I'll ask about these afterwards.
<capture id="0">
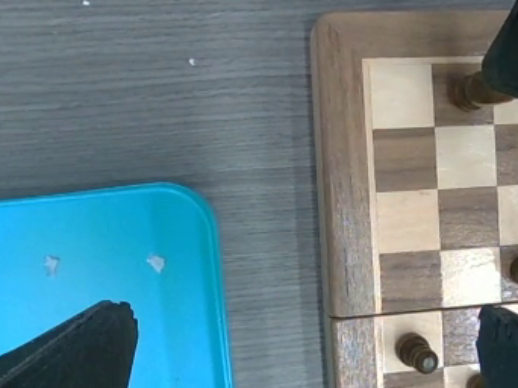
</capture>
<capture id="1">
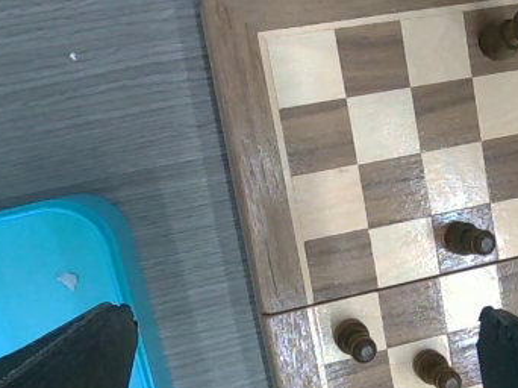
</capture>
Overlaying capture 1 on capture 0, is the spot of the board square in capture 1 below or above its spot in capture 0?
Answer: Above
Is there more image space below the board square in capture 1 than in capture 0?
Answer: Yes
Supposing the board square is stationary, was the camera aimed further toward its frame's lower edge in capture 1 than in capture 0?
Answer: Yes
